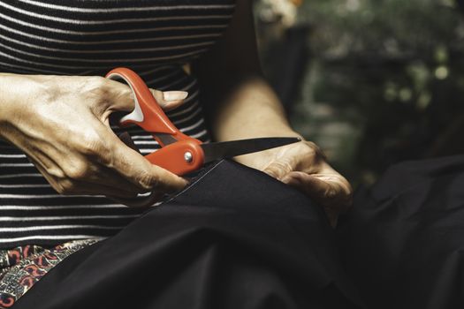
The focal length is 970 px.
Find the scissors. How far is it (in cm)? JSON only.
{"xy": [177, 141], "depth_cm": 92.4}
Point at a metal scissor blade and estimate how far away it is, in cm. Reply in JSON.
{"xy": [242, 146], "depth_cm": 91.5}
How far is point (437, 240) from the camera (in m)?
0.95
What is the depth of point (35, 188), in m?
0.98
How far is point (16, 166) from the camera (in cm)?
97.8
